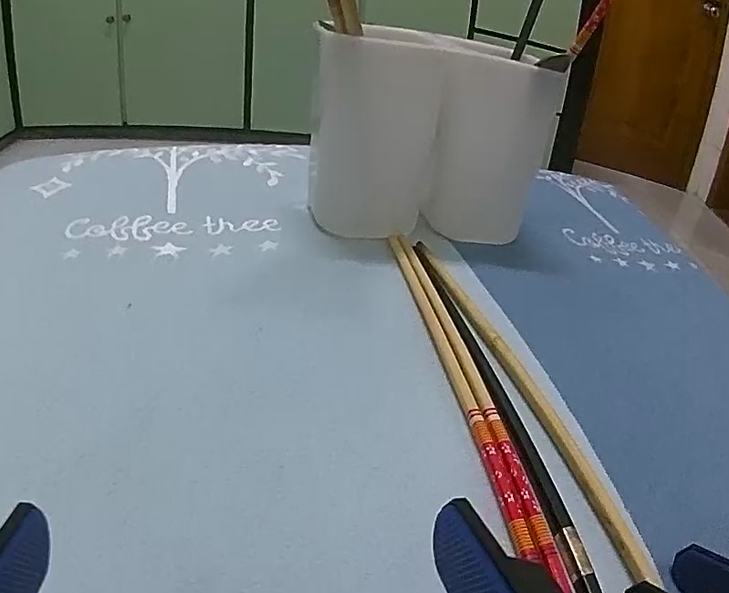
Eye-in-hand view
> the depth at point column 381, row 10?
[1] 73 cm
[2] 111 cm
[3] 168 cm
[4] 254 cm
3
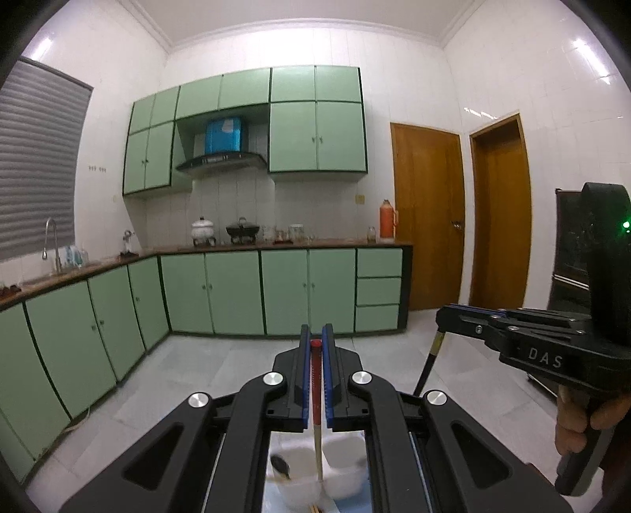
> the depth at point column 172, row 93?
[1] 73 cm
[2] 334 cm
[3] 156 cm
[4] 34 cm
3
